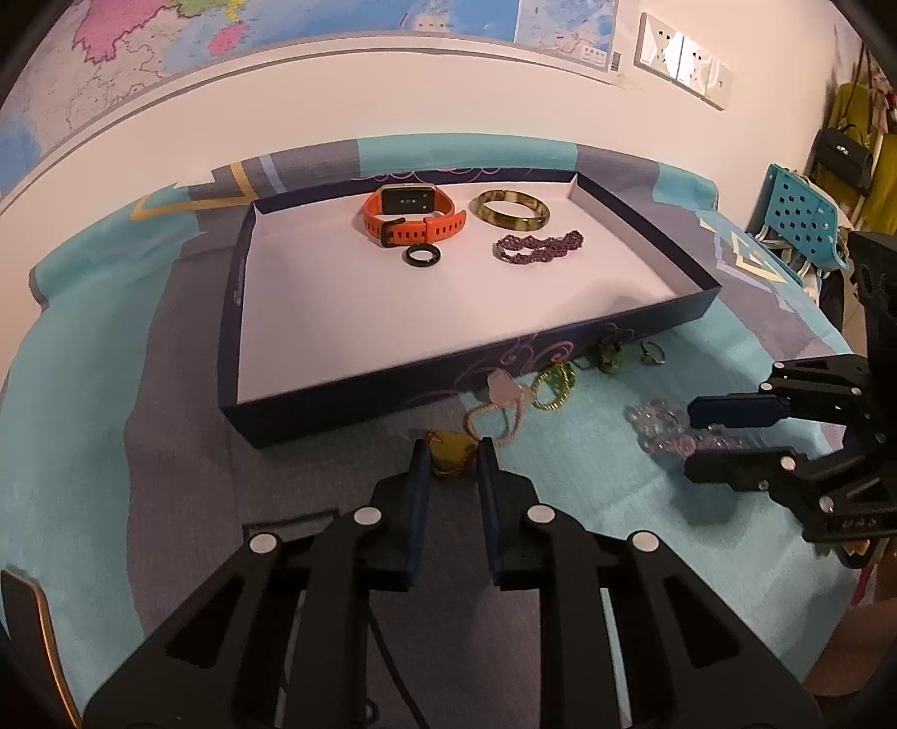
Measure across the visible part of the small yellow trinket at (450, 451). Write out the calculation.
Physical span ~ 1.7 cm
Endpoints: (450, 431), (450, 476)
Span in pixels = 476 - 431 = 45 px
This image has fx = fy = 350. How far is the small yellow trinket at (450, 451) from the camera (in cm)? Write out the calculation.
Distance from the camera = focal length * physical span / span in pixels = 350 * 1.7 / 45 = 13.2 cm
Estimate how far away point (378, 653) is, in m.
0.081
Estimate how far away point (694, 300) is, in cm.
17.7
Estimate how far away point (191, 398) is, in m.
0.131
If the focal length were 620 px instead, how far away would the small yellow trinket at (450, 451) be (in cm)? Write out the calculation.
Distance from the camera = focal length * physical span / span in pixels = 620 * 1.7 / 45 = 23.4 cm
